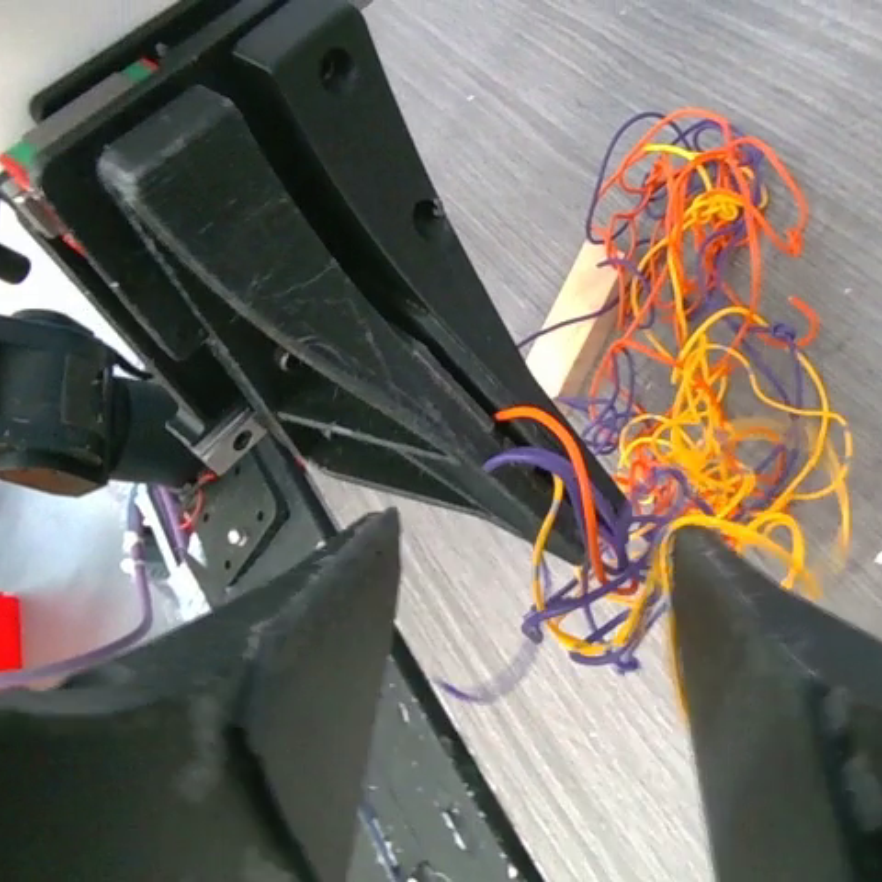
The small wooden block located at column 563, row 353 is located 20.2cm from the end effector's fingertips.
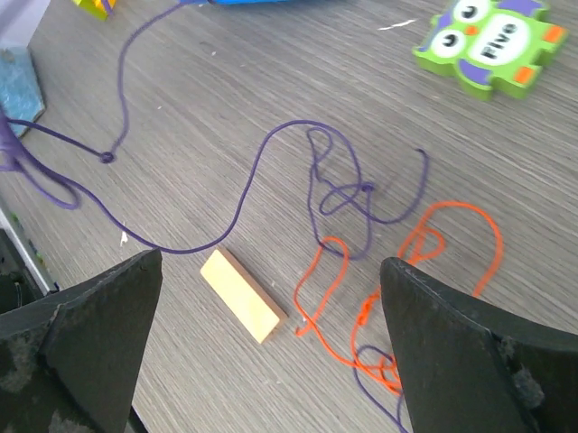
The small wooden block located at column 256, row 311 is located 13.9cm from the end effector's fingertips.
